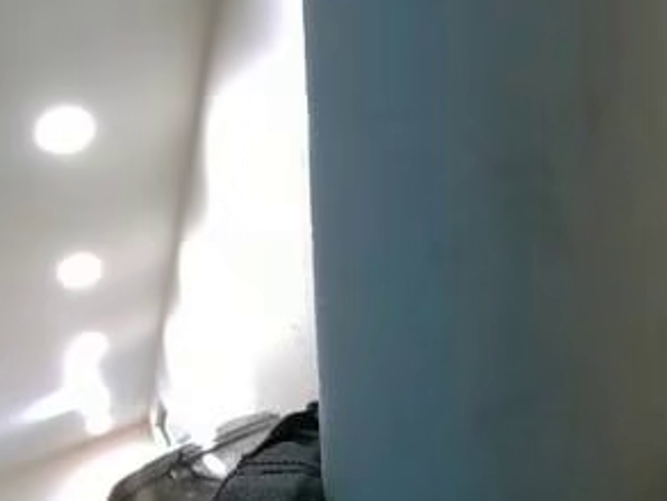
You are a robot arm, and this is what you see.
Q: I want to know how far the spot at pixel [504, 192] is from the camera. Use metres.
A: 0.066
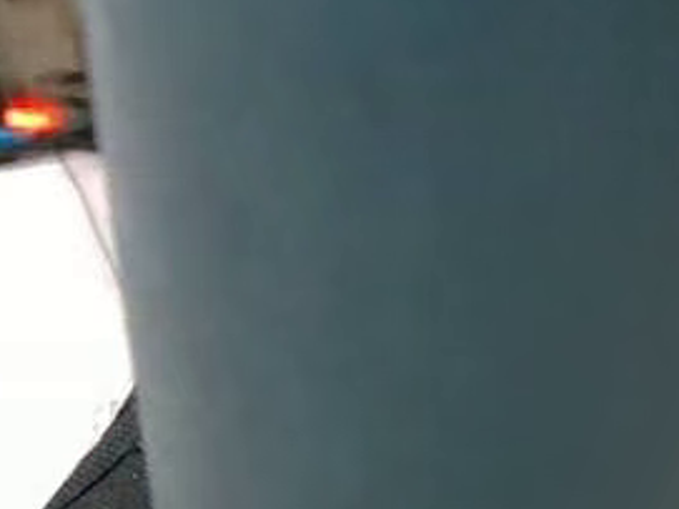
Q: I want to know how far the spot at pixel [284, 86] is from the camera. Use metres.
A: 0.048
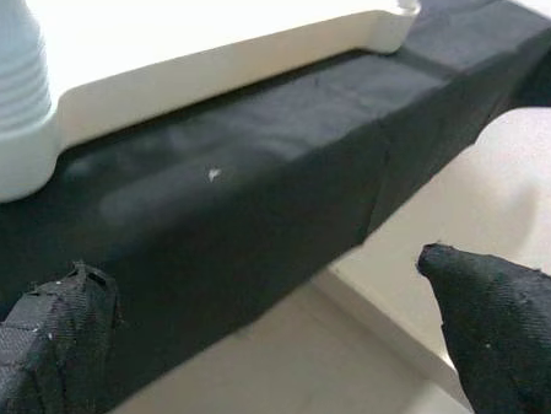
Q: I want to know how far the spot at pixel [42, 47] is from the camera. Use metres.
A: 0.188
